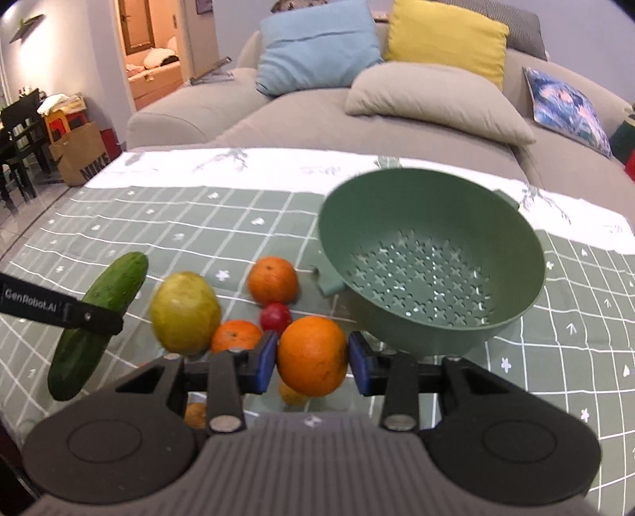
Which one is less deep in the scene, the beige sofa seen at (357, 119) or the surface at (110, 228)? The surface at (110, 228)
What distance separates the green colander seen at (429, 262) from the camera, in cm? 30.2 cm
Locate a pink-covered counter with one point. This image doesn't seem to have a pink-covered counter in it.
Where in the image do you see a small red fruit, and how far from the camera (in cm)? (276, 316), 24.1 cm
